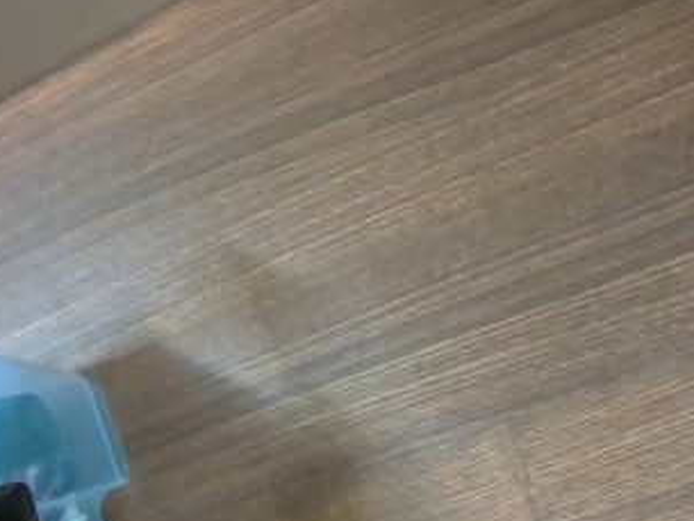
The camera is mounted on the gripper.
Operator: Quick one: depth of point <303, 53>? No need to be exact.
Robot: 40 cm
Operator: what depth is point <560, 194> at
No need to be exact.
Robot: 34 cm
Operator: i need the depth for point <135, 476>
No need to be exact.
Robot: 39 cm
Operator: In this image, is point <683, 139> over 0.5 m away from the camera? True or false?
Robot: False
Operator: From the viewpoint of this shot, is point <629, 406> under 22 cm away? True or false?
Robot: False
